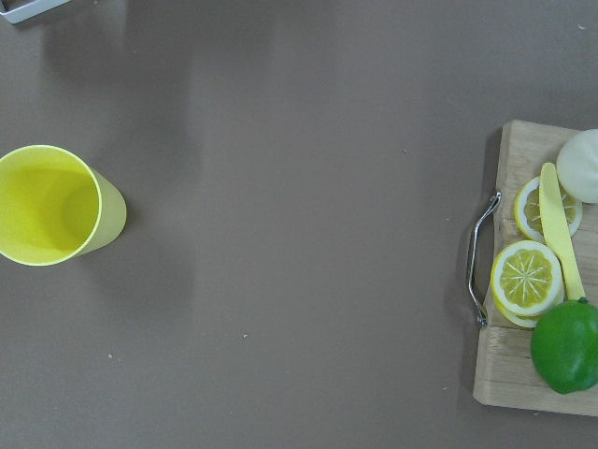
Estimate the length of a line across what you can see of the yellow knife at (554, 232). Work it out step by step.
Real span: about 2.1 cm
Edge pixels: (543, 235), (568, 229)
Apparent span = sqrt((568 - 543)^2 + (235 - 229)^2) = 26 px
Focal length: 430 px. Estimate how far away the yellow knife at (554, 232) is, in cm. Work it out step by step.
Distance from the camera = focal length * real span / apparent span = 430 * 2.1 / 26 = 34.7 cm
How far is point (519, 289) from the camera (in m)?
0.342
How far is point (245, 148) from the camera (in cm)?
36.2
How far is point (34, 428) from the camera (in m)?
0.340
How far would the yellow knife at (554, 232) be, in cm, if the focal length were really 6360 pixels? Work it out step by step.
Distance from the camera = focal length * real span / apparent span = 6360 * 2.1 / 26 = 513.7 cm
